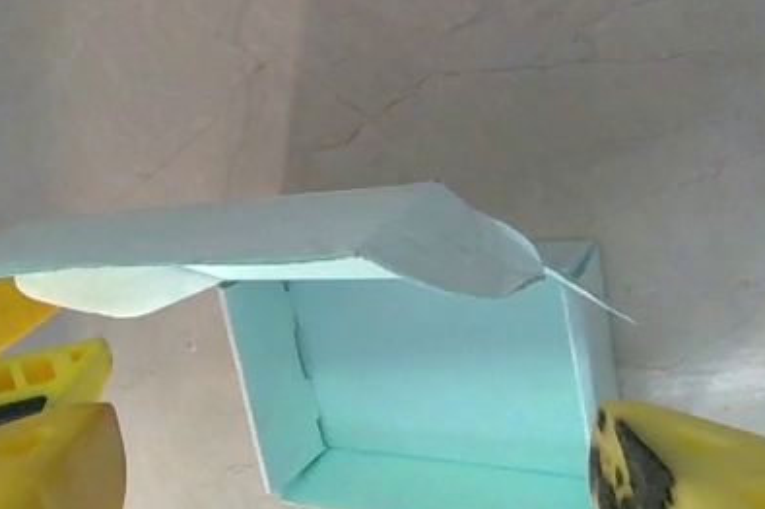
<question>How far left or right of the fingertips is the box at 422,350?</question>
<answer>32mm to the right</answer>
<question>Tell me how much farther the gripper must advance to line up with the box at 422,350.</question>
<answer>192mm</answer>
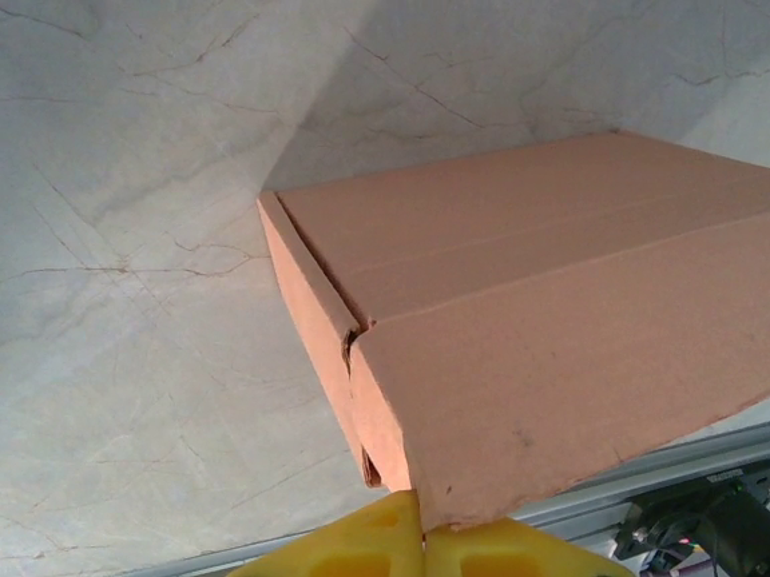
<question>How far left or right of the fingertips is the box at 527,317?</question>
<answer>20mm to the right</answer>
<question>Tell me how much farther the gripper must advance to line up with the box at 527,317.</question>
<answer>25mm</answer>
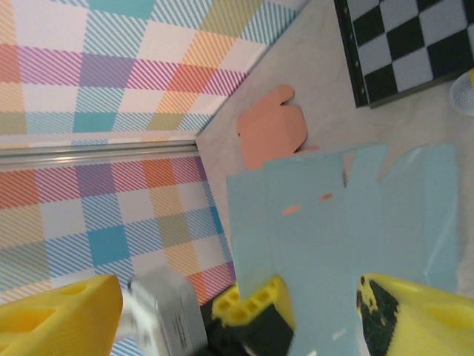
<question>How far left or right of the fingertips is the checkerboard at 407,46?</question>
<answer>211mm to the right</answer>
<question>Tell me how much farther the gripper must advance to line up with the checkerboard at 407,46.</question>
<answer>323mm</answer>
